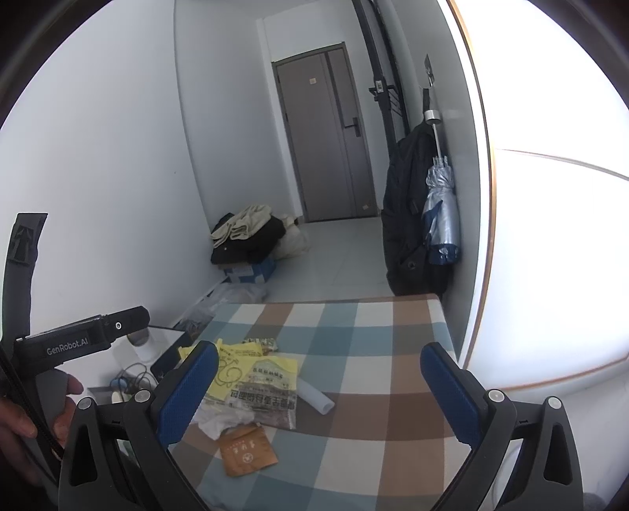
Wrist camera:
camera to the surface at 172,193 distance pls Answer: The surface at 172,193 sits about 112.9 cm away.
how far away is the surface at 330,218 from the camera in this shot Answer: It's roughly 273.1 cm from the lens.
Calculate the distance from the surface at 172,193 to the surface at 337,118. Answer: My estimate is 184.5 cm.
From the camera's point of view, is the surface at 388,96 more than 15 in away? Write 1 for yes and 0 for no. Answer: 1
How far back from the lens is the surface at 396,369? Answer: Maybe 28.8 cm.
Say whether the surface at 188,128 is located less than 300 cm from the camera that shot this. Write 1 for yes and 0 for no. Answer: 1
